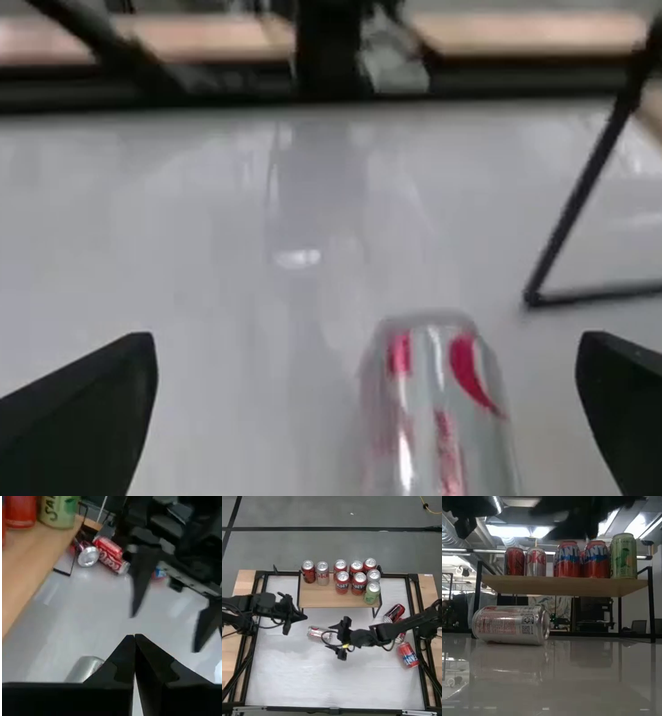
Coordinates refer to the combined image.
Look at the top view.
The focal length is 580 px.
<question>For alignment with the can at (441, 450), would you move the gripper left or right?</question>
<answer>For the can at (441, 450), it's right.</answer>
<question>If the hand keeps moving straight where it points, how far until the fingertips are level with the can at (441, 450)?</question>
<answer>It's 0.087 meters.</answer>
